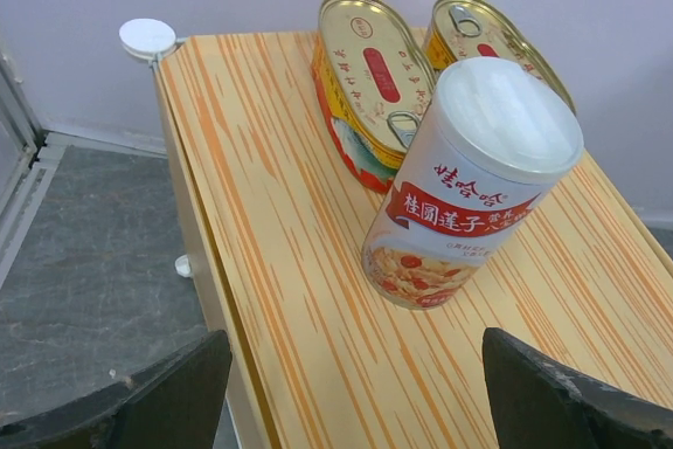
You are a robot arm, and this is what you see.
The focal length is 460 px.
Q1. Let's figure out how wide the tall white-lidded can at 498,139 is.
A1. around 6.1 centimetres

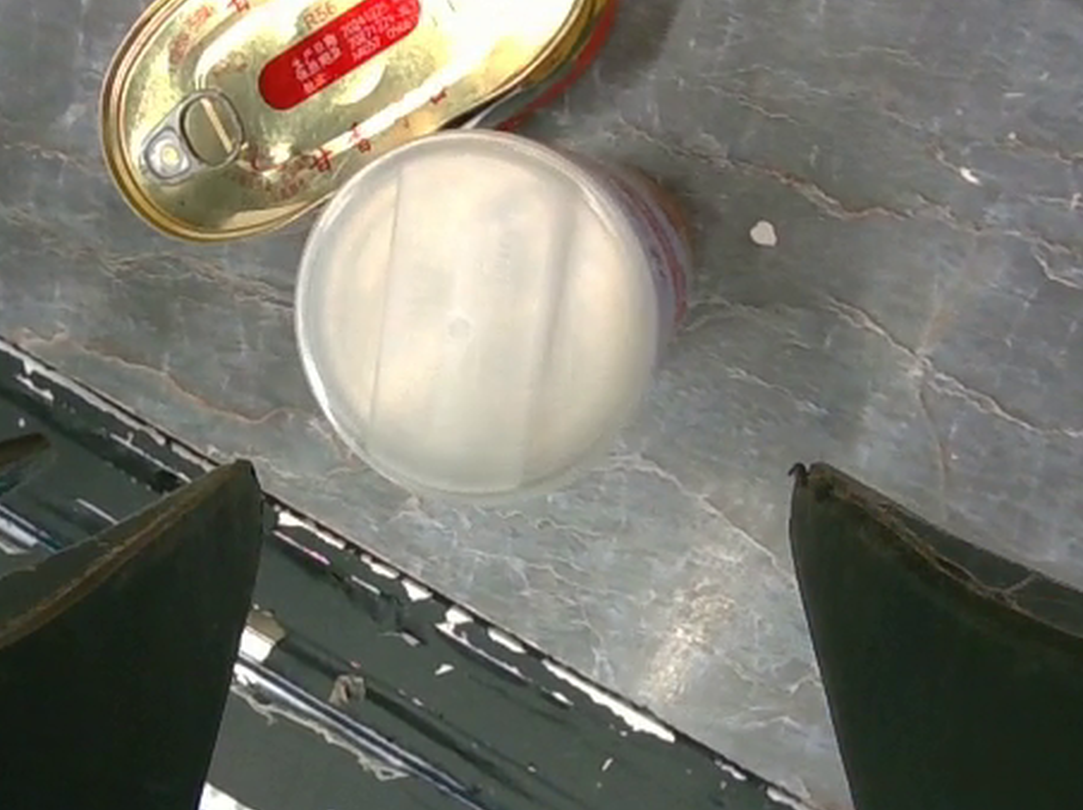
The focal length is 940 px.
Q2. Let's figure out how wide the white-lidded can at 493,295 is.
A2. around 6.5 centimetres

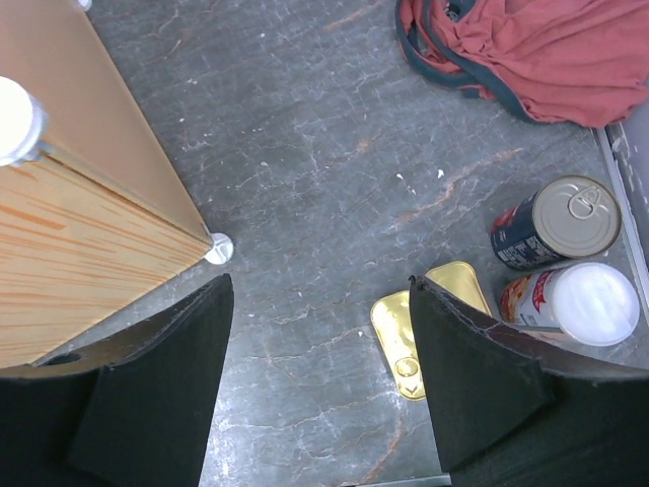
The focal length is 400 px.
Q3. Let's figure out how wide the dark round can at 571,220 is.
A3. around 6.6 centimetres

